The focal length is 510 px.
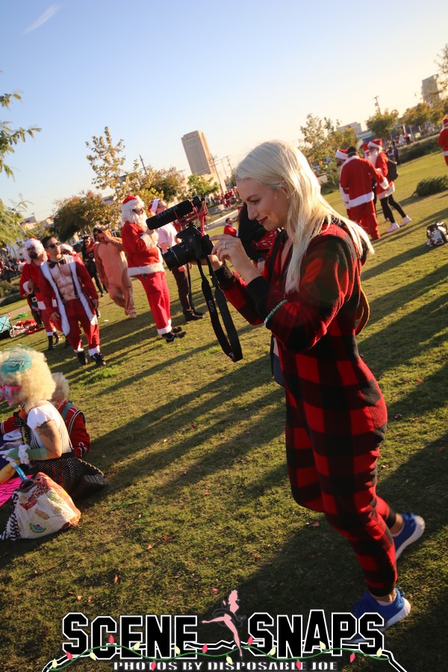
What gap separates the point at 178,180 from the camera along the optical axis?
5200 cm

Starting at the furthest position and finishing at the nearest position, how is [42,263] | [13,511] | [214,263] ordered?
[42,263] > [13,511] > [214,263]

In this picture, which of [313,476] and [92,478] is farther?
[92,478]

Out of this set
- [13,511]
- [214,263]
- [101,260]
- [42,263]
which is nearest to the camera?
[214,263]

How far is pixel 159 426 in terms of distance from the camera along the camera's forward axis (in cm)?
539

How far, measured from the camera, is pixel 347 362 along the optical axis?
6.43ft

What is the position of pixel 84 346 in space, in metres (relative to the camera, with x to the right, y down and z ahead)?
(-2.87, 0.22, 10.49)

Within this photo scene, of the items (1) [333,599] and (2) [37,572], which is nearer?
(1) [333,599]

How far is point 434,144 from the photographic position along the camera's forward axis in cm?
4200

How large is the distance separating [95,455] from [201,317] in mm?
4729

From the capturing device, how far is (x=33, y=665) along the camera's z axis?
2.80 meters

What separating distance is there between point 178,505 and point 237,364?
2.79 metres

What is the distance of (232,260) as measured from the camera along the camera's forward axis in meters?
2.03

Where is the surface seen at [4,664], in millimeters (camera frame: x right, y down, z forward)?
(-1229, 1840, 2867)

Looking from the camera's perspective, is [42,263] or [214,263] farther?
[42,263]

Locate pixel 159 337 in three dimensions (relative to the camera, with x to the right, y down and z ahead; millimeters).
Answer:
(-1168, 34, 9242)

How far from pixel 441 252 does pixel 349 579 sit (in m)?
6.87

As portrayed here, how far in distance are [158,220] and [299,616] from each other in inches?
89.2

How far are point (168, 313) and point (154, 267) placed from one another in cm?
80

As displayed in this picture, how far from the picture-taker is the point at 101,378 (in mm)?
7848

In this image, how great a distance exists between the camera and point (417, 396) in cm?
418

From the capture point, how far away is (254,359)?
20.7 ft

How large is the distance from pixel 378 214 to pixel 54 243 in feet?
33.1
